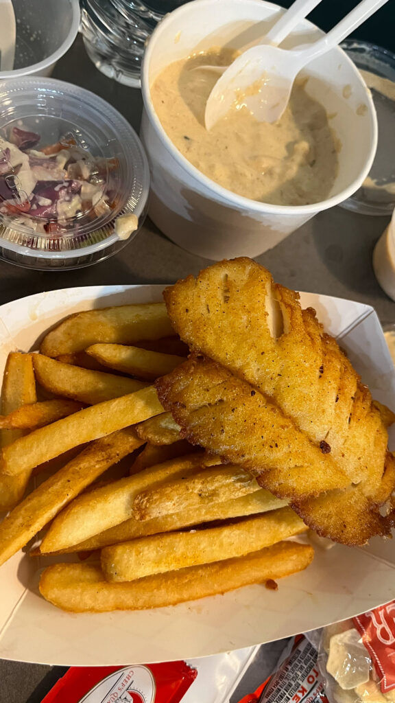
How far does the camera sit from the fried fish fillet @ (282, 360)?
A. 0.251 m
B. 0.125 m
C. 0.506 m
A.
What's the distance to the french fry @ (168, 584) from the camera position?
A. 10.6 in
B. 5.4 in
A.
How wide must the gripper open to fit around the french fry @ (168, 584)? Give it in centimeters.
1.2 cm
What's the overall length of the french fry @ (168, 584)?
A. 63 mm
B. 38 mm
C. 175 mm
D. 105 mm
D.
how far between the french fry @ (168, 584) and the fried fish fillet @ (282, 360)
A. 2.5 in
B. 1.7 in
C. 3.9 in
C.
